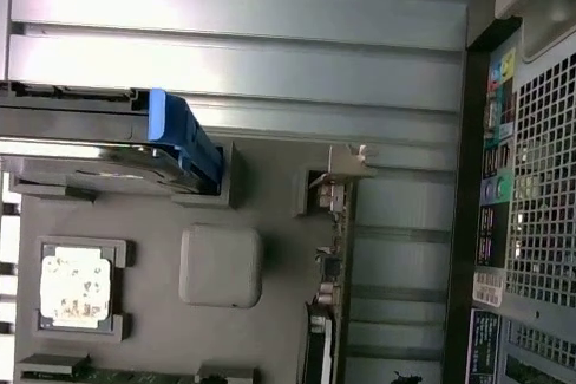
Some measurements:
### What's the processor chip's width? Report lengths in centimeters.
It measures about 4.4 cm.

